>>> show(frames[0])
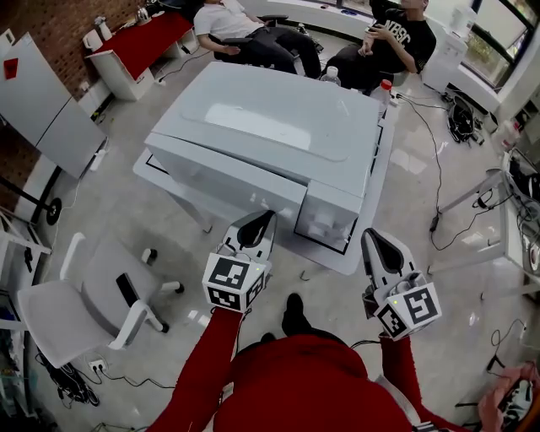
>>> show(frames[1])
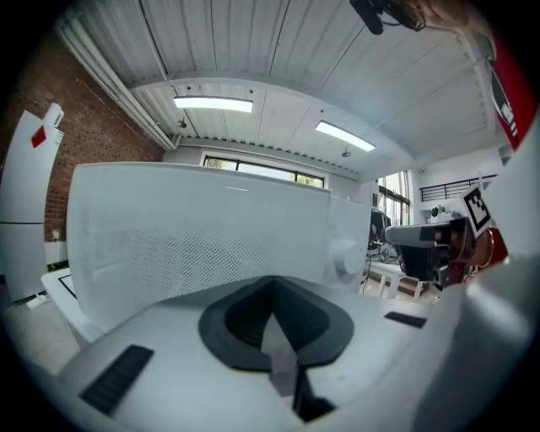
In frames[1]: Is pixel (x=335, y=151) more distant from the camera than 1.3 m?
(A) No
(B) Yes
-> B
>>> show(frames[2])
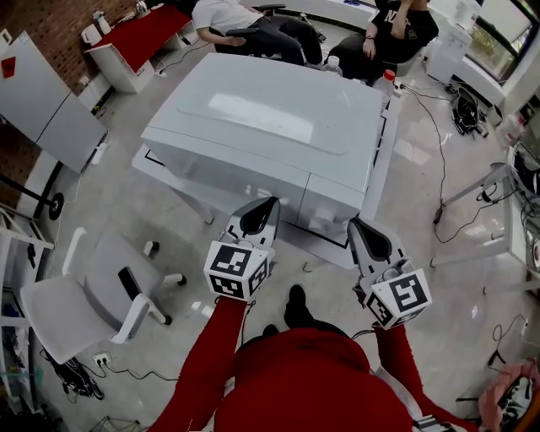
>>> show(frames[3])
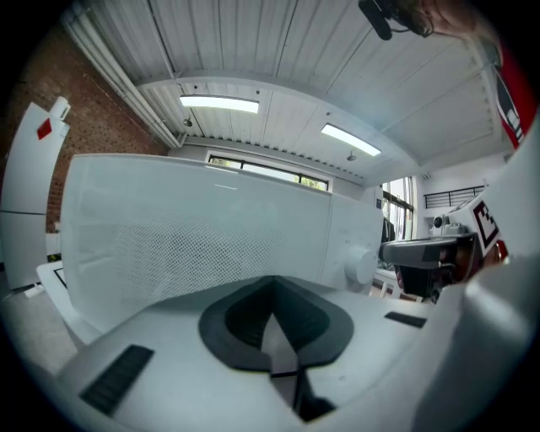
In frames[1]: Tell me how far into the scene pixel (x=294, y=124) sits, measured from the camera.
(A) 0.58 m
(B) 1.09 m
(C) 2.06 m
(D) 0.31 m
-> C
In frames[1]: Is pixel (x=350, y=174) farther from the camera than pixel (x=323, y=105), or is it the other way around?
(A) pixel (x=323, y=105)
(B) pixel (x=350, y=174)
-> B
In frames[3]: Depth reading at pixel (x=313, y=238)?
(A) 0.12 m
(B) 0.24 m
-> A
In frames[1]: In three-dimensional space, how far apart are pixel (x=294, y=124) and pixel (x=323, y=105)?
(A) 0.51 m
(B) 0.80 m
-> B
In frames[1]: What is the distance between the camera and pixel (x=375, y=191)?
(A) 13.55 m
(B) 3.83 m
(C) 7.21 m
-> B
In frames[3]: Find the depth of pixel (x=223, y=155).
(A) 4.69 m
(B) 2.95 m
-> B
